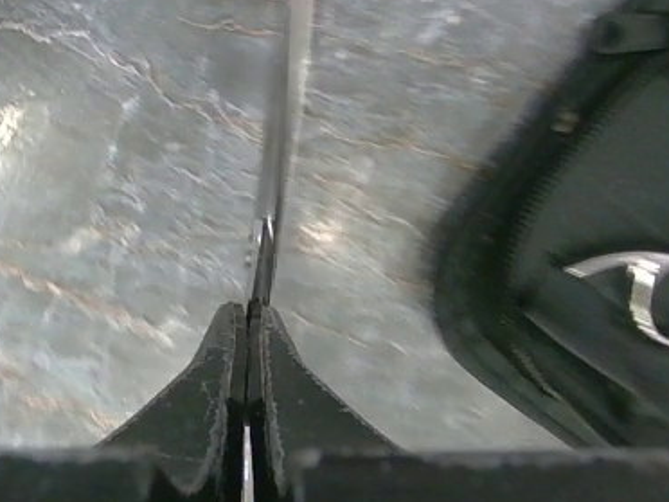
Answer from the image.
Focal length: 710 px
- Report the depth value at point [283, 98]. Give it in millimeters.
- About 171 millimeters
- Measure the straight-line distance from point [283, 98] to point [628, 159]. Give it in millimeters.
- About 87 millimeters
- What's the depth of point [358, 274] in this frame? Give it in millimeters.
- About 186 millimeters
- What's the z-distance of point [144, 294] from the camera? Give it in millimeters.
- About 178 millimeters
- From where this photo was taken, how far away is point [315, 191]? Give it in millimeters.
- About 178 millimeters
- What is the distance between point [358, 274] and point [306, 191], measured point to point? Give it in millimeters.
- About 26 millimeters
